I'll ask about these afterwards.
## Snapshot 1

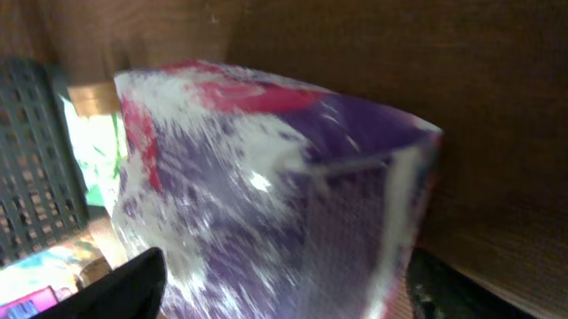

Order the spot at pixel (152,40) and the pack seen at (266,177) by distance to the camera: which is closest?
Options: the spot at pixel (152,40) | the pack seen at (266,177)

the pack seen at (266,177)

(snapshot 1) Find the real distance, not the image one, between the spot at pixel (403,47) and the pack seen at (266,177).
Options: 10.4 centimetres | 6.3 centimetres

6.3 centimetres

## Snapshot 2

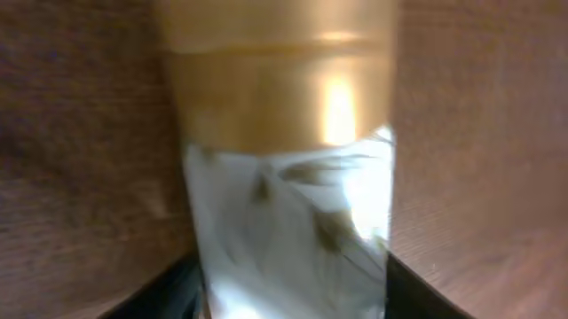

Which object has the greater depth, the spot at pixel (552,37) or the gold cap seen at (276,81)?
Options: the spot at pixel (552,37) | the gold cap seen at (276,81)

the spot at pixel (552,37)

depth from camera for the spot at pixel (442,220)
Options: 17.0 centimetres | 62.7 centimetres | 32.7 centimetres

17.0 centimetres

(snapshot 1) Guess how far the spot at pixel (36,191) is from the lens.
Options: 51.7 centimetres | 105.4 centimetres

51.7 centimetres

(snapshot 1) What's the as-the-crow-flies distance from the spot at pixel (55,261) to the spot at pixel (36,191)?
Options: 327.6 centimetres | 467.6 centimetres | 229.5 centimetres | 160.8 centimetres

229.5 centimetres

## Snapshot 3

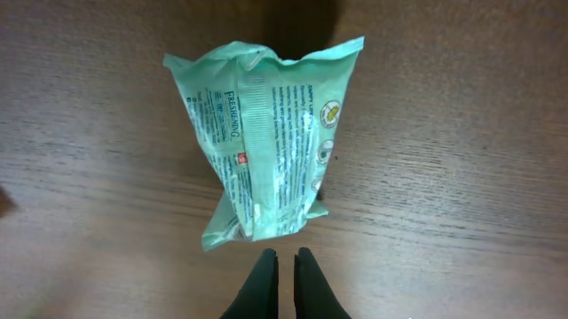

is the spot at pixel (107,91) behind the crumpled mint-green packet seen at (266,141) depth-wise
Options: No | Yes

Yes

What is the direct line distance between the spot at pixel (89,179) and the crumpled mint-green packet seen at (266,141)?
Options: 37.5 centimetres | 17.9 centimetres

17.9 centimetres

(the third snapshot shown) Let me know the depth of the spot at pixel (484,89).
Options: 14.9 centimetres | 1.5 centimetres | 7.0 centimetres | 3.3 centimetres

14.9 centimetres

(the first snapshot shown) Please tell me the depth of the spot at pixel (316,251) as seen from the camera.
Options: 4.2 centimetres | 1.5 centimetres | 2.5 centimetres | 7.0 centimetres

7.0 centimetres

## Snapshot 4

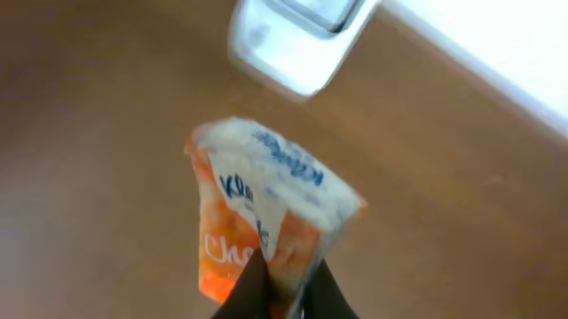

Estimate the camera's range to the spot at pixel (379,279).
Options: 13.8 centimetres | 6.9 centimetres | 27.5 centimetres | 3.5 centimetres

27.5 centimetres

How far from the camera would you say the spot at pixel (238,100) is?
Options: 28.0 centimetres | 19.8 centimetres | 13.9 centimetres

28.0 centimetres

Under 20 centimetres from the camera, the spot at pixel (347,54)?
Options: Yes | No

No

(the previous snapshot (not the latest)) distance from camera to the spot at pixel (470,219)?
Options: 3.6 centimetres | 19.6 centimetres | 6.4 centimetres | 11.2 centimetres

19.6 centimetres

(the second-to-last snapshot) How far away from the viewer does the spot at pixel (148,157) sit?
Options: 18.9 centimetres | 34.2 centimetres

18.9 centimetres

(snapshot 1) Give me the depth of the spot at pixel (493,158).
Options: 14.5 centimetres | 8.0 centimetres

8.0 centimetres

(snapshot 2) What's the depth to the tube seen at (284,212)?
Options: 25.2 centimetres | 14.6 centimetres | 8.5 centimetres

8.5 centimetres

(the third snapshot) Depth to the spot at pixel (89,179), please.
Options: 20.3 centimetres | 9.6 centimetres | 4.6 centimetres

20.3 centimetres

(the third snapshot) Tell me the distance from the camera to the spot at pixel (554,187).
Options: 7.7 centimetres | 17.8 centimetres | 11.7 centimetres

17.8 centimetres

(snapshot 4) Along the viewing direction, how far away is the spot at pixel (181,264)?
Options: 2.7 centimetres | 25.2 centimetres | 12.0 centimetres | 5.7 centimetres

25.2 centimetres

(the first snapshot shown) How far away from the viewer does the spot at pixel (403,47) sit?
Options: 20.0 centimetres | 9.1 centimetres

9.1 centimetres

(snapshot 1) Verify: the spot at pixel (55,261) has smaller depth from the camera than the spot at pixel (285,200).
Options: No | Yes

No

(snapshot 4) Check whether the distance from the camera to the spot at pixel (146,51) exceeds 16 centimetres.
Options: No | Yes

Yes

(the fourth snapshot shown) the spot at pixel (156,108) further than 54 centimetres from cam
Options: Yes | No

No

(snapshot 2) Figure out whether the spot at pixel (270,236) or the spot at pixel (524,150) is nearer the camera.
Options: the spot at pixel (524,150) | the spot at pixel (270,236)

the spot at pixel (270,236)

